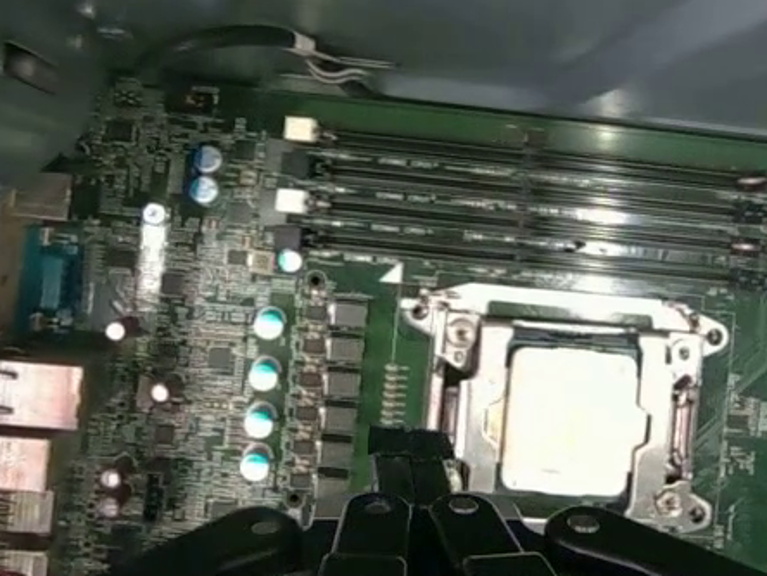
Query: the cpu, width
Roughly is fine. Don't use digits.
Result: four centimetres
